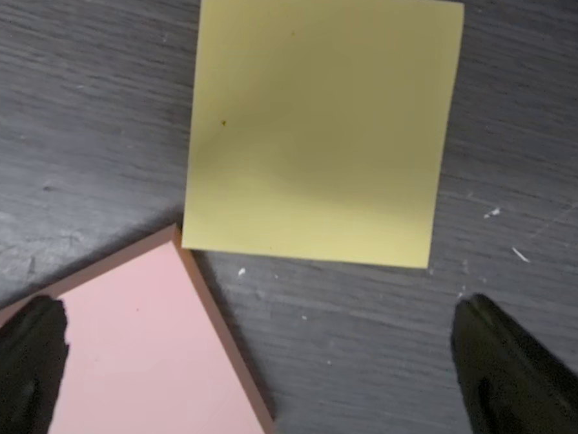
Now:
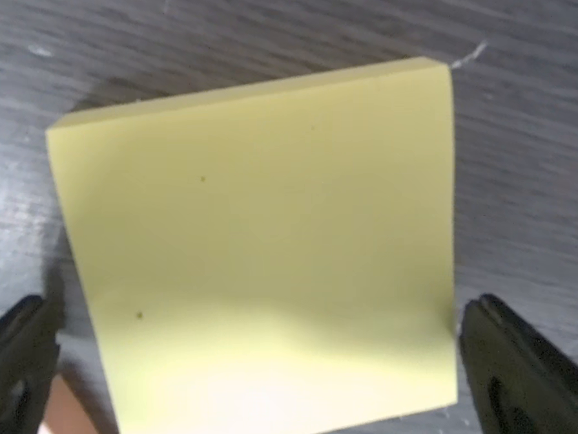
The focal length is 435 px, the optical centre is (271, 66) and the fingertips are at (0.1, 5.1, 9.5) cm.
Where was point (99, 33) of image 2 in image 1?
out of view
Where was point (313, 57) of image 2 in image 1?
out of view
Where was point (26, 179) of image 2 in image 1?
[160, 69]
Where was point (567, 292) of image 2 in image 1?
[553, 167]
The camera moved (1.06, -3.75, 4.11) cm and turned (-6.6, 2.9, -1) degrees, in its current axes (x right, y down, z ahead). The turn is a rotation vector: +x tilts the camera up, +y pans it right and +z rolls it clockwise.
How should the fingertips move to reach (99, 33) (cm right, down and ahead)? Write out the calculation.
Same point in image 1: out of view, so can't triangulate
Depth ≈ 8.7 cm
Right of the camera = (x - centre x) * depth / focal length = (99 - 271) * 8.7 / 435 = -3.4 cm
Down from the camera = (y - centre y) * depth / focal length = (33 - 66) * 8.7 / 435 = -0.7 cm
From the fingertips = (right, down, depth) - fingertips = (-3.4, -0.7, 8.7) - (0.1, 5.1, 9.5) = (-3.5, -5.8, -0.8) cm
Would closing now pinch that exact spot? no
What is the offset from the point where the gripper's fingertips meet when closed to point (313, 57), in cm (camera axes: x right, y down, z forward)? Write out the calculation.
Same point in image 1: out of view, so can't triangulate
Depth ≈ 9.2 cm
Right of the camera = (x - centre x) * depth / focal length = (313 - 271) * 9.2 / 435 = 0.9 cm
Down from the camera = (y - centre y) * depth / focal length = (57 - 66) * 9.2 / 435 = -0.2 cm
From the fingertips = (right, down, depth) - fingertips = (0.9, -0.2, 9.2) - (0.1, 5.1, 9.5) = (0.8, -5.3, -0.3) cm
Would closing now pinch that exact spot? no
